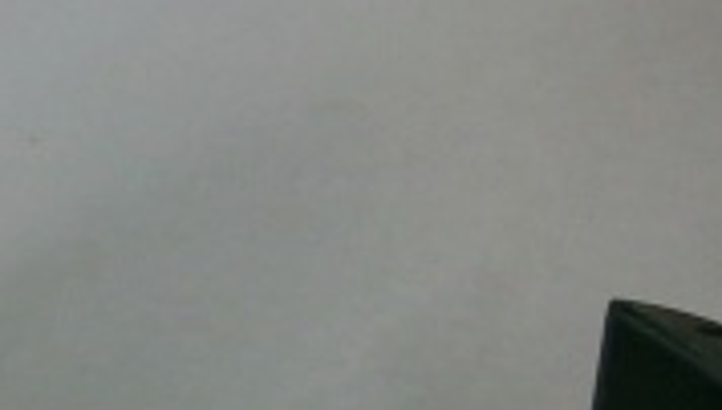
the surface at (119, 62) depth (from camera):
0.188 meters
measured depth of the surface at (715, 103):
0.189 meters
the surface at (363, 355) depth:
0.153 meters
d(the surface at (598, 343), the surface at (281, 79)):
0.081 meters
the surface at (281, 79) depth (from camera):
0.187 meters
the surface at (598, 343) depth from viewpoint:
0.158 meters
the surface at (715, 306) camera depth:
0.164 meters
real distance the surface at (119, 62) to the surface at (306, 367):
0.082 meters
